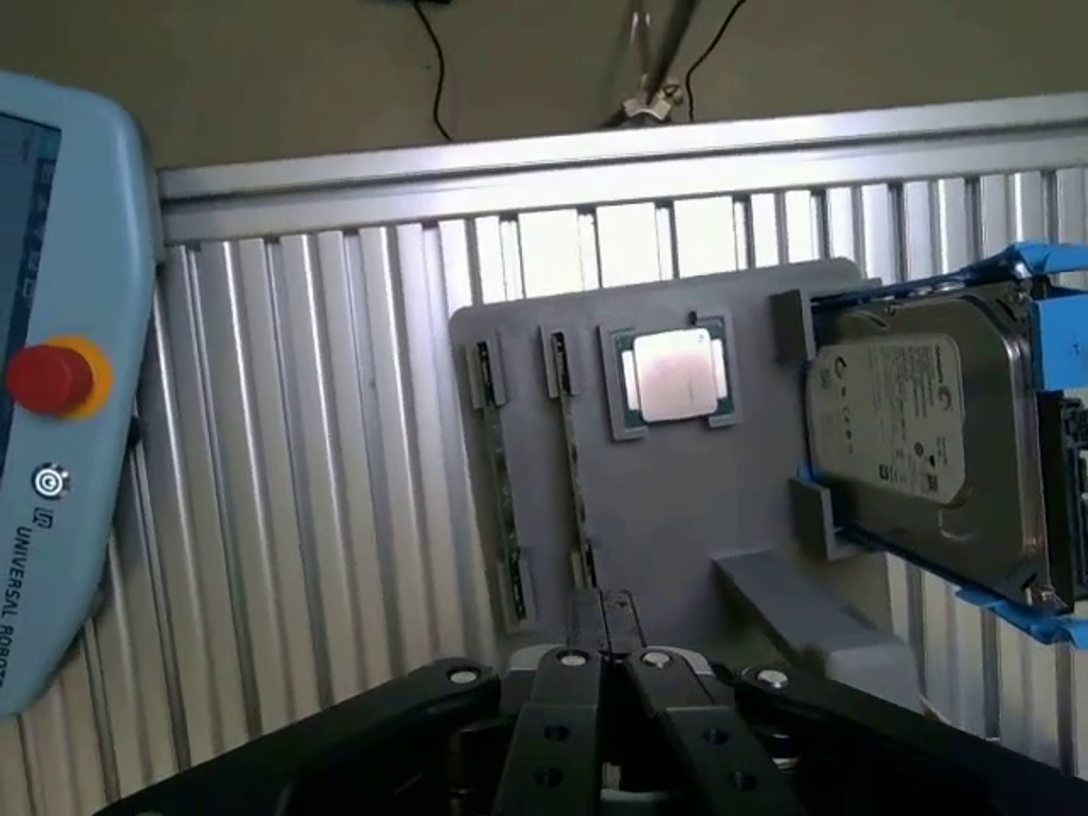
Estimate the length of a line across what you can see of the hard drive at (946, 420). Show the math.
True span ≈ 10.6 cm
Edges: (946, 276), (946, 575)
Apparent span = 575 − 276 = 299 px
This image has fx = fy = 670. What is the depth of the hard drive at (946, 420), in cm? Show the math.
Depth = focal length × true span ÷ apparent span = 670 × 10.6 ÷ 299 = 23.8 cm
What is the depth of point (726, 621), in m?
0.345
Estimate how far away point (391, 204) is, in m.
0.339
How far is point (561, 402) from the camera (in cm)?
33.6
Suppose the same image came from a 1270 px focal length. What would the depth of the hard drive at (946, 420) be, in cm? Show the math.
Depth = focal length × true span ÷ apparent span = 1270 × 10.6 ÷ 299 = 45.0 cm
